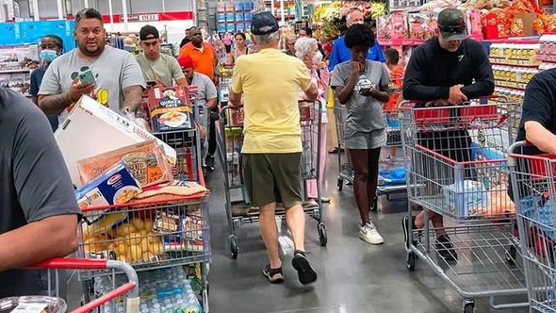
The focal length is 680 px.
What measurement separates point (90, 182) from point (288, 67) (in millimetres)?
1768

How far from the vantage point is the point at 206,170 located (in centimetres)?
888

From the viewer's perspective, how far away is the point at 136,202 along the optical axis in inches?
121

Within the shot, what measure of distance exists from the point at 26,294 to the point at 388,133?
508 centimetres

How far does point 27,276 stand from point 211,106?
6.00 m

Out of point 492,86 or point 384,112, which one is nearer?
point 492,86

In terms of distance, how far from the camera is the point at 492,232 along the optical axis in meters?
5.26

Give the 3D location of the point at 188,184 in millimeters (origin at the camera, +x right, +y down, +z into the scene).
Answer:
(-438, 135, 3336)

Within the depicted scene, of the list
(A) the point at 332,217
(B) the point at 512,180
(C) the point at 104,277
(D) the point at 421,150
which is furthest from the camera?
(A) the point at 332,217

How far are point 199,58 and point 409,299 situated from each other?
5.77 meters

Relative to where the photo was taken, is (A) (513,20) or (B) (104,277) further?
(A) (513,20)

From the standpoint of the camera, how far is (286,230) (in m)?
6.00

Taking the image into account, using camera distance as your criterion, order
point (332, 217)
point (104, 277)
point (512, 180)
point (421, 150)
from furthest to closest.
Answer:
point (332, 217) → point (421, 150) → point (104, 277) → point (512, 180)

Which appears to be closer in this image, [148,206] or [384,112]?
[148,206]

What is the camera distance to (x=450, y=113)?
448 centimetres

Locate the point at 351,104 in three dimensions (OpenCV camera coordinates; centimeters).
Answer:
(59, -42, 537)

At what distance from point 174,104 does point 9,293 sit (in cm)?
226

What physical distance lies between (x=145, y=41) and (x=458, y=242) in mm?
3525

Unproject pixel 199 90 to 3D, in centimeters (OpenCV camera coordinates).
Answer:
(-91, -77, 787)

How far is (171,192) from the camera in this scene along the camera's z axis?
311 centimetres

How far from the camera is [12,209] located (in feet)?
6.46

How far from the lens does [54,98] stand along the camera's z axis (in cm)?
409

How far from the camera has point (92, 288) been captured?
12.2 ft
